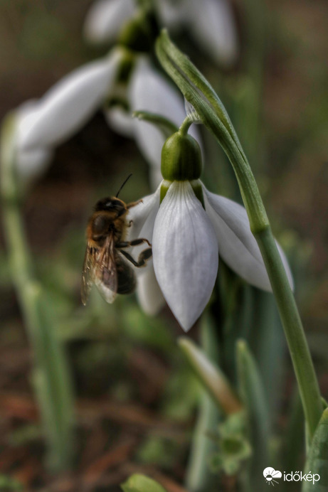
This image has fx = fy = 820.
Does the white petal at (185,254) fit in 20 millimetres of space side to side? (Y/N)
=> Y.
Does the snowdrop flower at (193,237) fit in 8.7 millimetres of space side to side? (Y/N)
=> N.
Check the length of the bee at (111,249). No need to be exact. Don't use digits.
=> Nineteen millimetres.
i need the depth for the green plant stalk at (253,210)
No need to be exact. Don't use digits.
=> One hundred four millimetres.
If you stretched a string from the white petal at (185,254) straight to the green plant stalk at (253,210), how long would it be? No need to be exact. Don't use digits.
=> Ten millimetres.
